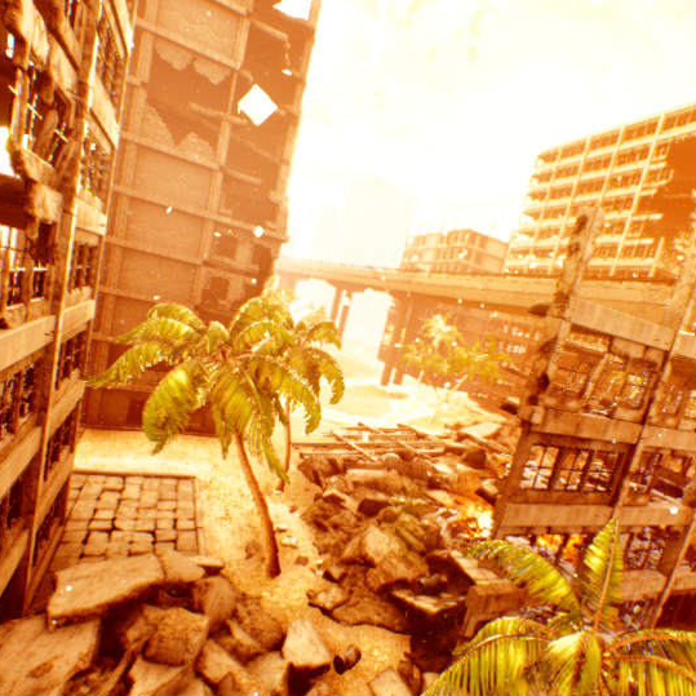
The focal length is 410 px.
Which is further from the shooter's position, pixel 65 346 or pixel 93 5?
pixel 65 346

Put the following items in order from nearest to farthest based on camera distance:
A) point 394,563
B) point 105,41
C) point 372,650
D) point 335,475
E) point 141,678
point 141,678 → point 105,41 → point 372,650 → point 394,563 → point 335,475

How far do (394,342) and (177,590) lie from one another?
210ft

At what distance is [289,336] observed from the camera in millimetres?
15543

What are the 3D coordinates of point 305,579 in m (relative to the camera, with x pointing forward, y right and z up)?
(16.67, -1.74, -9.63)

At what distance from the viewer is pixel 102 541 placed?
1653cm

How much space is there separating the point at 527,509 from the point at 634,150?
193ft

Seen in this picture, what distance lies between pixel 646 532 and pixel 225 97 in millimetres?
39022

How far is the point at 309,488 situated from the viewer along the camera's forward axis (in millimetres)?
25376

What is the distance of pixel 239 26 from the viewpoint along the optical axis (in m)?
27.4

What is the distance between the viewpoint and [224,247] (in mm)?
38834

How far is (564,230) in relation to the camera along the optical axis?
59927 mm

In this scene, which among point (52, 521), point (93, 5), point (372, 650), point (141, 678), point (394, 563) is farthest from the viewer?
point (394, 563)

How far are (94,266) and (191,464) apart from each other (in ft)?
48.8

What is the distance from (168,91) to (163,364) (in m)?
21.5

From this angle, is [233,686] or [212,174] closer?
[233,686]

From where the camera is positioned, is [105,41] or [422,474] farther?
[422,474]

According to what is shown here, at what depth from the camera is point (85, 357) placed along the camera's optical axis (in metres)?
15.8

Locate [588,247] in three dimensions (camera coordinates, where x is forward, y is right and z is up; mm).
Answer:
(10851, 6368, 2629)

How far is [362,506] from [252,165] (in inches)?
1175

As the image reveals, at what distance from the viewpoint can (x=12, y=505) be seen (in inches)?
415

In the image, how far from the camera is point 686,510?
49.9 feet

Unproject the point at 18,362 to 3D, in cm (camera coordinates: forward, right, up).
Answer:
(916, -704, -34)
